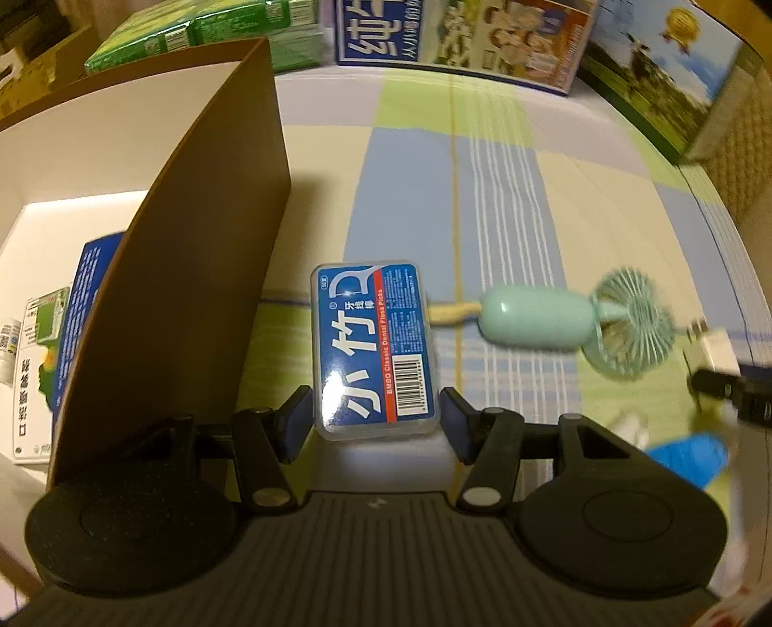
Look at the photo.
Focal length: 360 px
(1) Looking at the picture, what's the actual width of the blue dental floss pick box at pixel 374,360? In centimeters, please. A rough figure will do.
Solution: 5 cm
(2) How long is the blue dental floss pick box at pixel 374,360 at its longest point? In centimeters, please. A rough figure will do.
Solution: 8 cm
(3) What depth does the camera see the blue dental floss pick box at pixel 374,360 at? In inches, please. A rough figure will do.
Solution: 6 in
